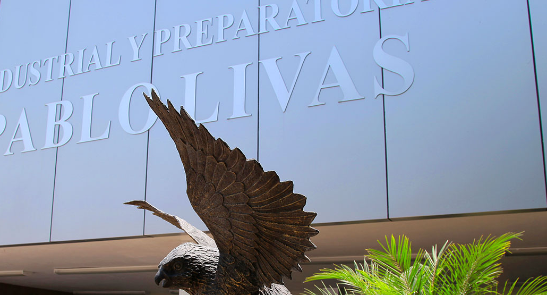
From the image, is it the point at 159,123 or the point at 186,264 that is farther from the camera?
the point at 159,123

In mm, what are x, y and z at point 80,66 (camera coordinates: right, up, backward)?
(-2410, 1017, -7195)

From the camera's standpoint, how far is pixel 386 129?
18.2ft

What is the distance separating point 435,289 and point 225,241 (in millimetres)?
2097

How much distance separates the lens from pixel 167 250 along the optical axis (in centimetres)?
724

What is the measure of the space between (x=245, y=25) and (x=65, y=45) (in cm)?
254

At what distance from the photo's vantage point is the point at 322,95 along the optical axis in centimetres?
587

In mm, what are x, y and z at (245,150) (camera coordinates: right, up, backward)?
(-293, -33, -5972)

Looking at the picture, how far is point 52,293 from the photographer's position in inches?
510

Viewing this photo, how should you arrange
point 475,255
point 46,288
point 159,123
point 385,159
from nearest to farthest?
point 475,255, point 385,159, point 159,123, point 46,288

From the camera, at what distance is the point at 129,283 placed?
11.4 meters

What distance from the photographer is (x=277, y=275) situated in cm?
235

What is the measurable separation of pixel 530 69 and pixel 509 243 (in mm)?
2075

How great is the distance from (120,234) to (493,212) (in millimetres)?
3786

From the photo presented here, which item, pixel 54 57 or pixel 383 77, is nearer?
pixel 383 77

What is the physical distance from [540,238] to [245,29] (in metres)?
3.79

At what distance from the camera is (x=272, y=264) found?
2.35 metres

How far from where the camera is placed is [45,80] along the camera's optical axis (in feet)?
24.3

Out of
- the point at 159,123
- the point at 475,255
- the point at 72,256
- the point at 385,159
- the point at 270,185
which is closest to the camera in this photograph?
the point at 270,185

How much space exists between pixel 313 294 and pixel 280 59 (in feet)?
8.55

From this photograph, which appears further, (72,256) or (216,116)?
(72,256)

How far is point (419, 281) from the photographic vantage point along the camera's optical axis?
385cm

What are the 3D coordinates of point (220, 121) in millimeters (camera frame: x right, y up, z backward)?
(-563, 275, -6208)
